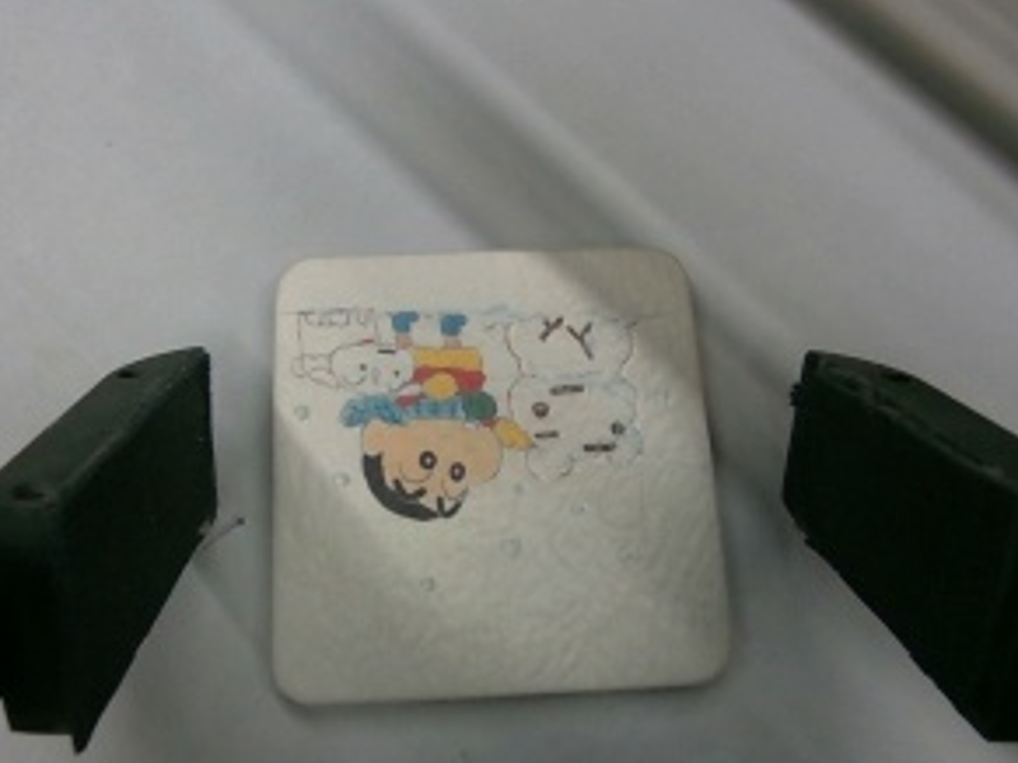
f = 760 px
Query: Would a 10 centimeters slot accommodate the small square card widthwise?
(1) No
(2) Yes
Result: (2)
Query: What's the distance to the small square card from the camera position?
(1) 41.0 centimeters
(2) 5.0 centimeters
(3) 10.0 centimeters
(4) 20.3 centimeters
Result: (3)
